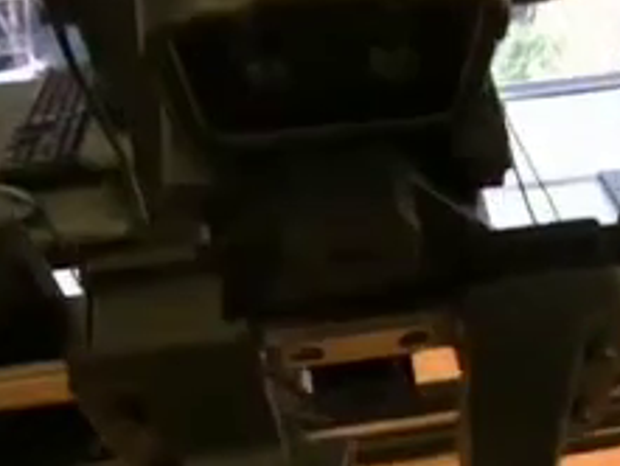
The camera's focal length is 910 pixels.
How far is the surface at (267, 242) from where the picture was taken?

163 millimetres

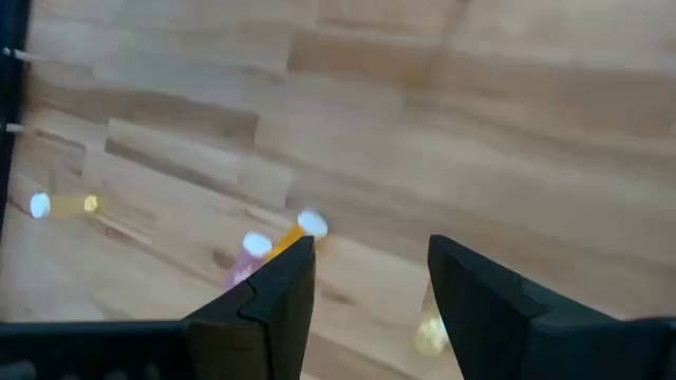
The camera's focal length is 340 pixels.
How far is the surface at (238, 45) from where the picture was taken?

346 millimetres

